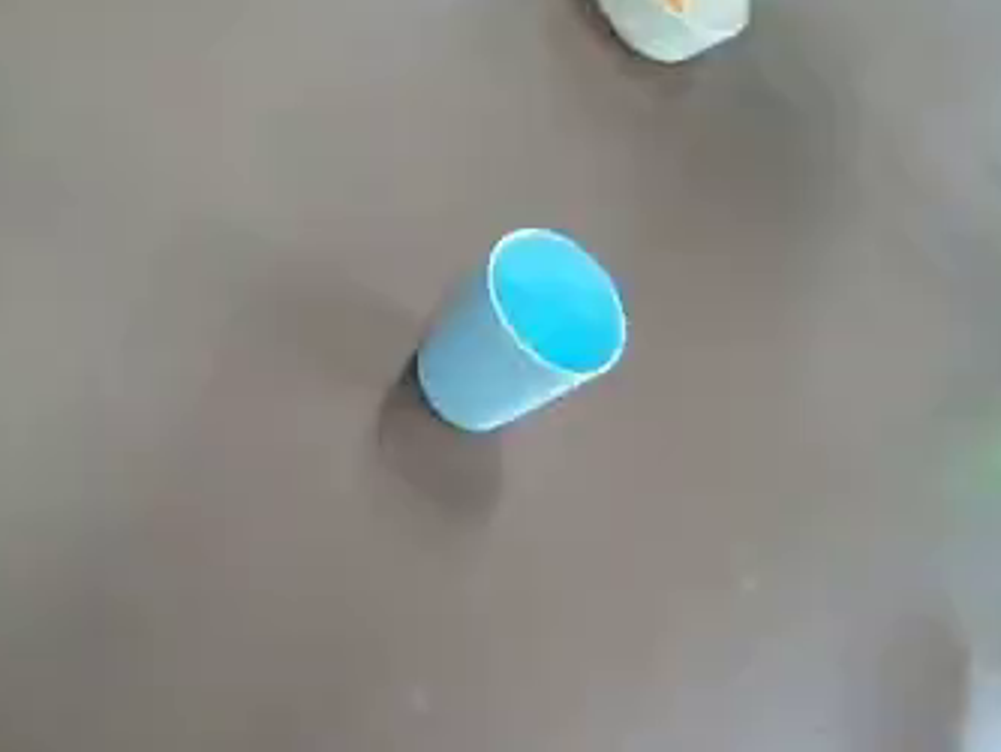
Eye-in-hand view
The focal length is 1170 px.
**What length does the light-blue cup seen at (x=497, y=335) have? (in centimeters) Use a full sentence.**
From one end to the other, the light-blue cup seen at (x=497, y=335) is roughly 10.2 cm.

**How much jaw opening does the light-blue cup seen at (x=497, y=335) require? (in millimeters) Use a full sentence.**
From the image, the width of the light-blue cup seen at (x=497, y=335) is estimated at 67 mm.

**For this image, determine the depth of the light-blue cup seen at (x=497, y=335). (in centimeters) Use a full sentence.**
Looking through the camera, the light-blue cup seen at (x=497, y=335) is about 51.3 cm away.

